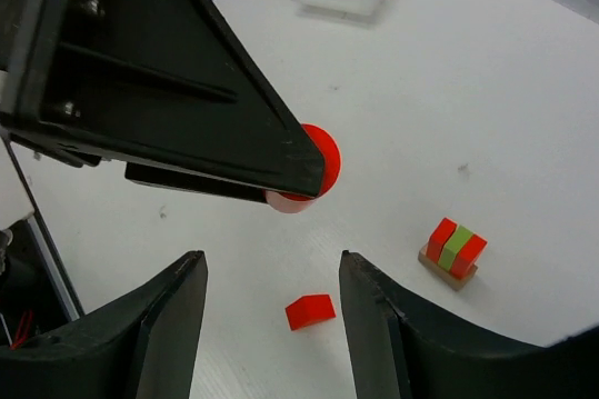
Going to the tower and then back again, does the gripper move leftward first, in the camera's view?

No

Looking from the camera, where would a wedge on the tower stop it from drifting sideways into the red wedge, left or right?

Left

